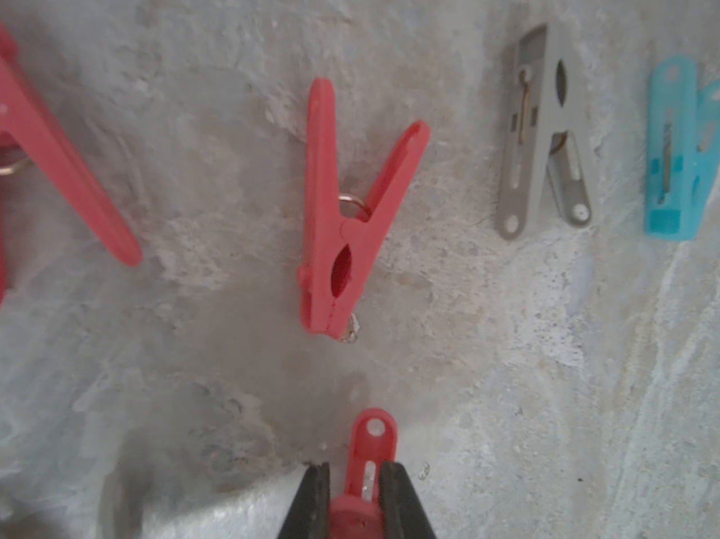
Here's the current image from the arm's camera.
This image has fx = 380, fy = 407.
What's the camera's distance to the red clothespin at (374, 434) (centimeters)? Roughly is fine.

11 centimetres

